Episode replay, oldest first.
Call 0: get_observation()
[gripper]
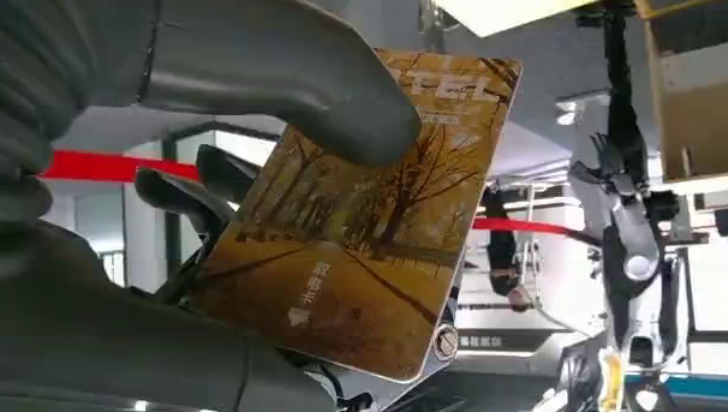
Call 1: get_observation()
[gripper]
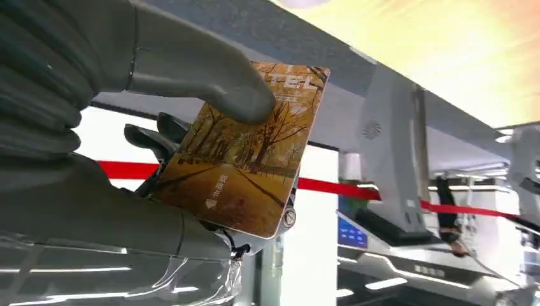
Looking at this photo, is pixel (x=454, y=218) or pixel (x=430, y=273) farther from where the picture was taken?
Pixel (x=430, y=273).

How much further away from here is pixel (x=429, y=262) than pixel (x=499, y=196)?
Close to 1.3 meters.

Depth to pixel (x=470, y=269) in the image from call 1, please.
Maybe 6.5 meters.

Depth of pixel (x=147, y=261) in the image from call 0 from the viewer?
Depth: 3.9 meters.

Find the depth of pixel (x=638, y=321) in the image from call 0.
Depth: 1.6 meters.

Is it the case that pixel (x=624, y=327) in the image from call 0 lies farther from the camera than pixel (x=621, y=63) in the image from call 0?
no

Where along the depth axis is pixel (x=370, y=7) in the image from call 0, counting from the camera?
1.5 meters from the camera.

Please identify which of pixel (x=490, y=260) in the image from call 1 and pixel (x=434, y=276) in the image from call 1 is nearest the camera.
Pixel (x=490, y=260) in the image from call 1 is closest.

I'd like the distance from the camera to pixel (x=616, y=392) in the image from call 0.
That's 1.9 meters.

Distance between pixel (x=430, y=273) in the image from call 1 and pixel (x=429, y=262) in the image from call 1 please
Just about 0.3 meters.

